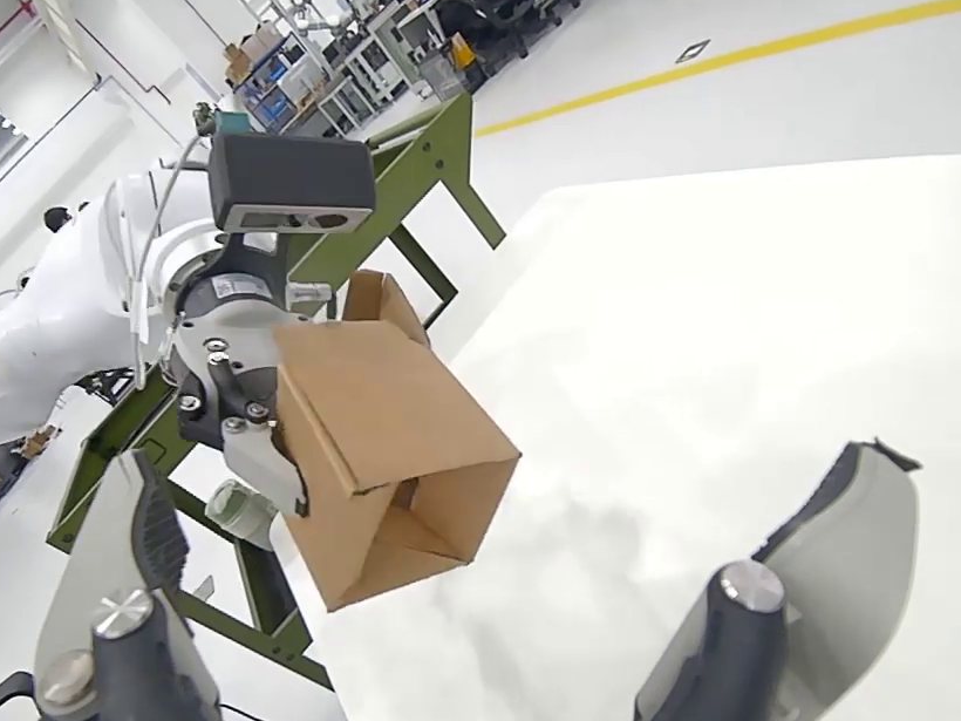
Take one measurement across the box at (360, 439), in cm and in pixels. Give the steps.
Physical size ≈ 14.3 cm
Edge pixels: (282, 325), (450, 569)
Size in the image = √((450 − 282)² + (569 − 325)²) = 296 px
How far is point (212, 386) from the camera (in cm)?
26.0
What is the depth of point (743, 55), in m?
2.149
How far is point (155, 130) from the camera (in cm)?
593.5
